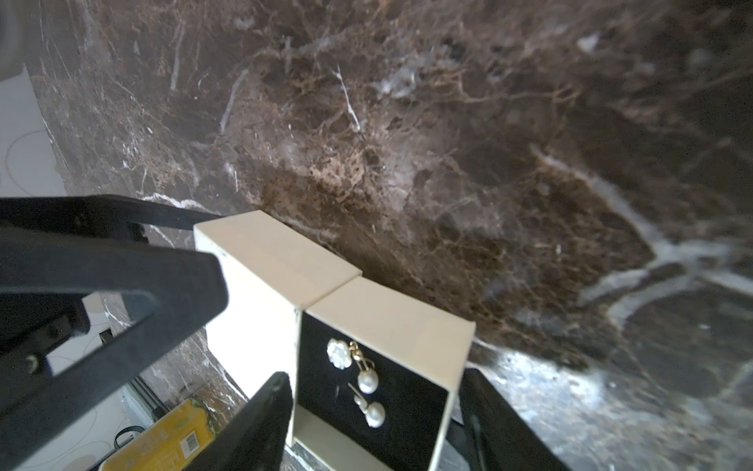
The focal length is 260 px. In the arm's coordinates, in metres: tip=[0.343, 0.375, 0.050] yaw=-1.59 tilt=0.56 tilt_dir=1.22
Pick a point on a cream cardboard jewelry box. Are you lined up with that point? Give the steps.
Cream cardboard jewelry box: at (288, 282)
Spot straight below the gripper: (415, 331)
Error right in the image ≈ -0.042 m
Error up in the image ≈ 0.028 m
Image right, in the arm's axes = (cos(yaw), sin(yaw)) = (cos(-1.59), sin(-1.59)) = (-0.019, -1.000)
Image up, in the arm's axes = (-sin(yaw), cos(yaw)) = (1.000, -0.019)
Move = error right · image right + error up · image up = -0.042 · (-0.019, -1.000) + 0.028 · (1.000, -0.019) = (0.029, 0.041) m
Goal = tip + move = (0.343, 0.375) + (0.029, 0.041) = (0.372, 0.416) m
Length of the move = √(0.029² + 0.041²) = 0.050 m
Lined up (within 0.02 m)? 0.050 ≥ 0.02, so no
